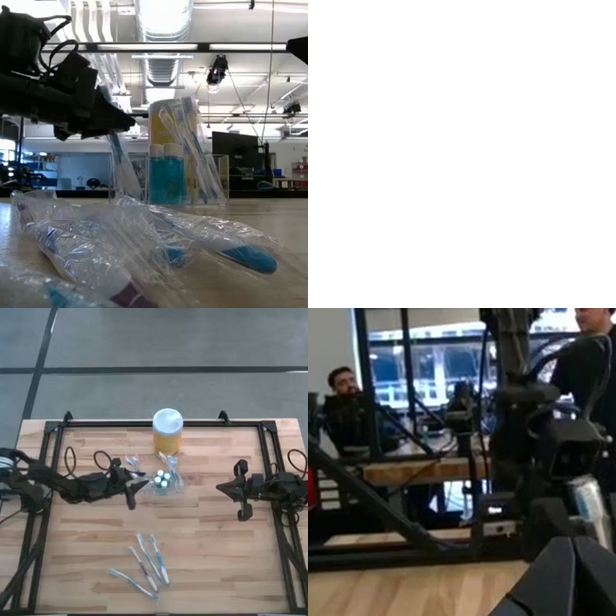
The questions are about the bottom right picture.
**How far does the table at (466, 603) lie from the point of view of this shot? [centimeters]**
roughly 58.2 cm

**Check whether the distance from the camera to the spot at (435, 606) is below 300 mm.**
no

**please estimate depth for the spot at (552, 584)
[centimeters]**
roughly 7.7 cm

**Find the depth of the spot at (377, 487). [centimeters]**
roughly 177.6 cm

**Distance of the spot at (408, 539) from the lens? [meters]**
roughly 0.726 m

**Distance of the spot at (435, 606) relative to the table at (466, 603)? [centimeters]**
roughly 3.9 cm

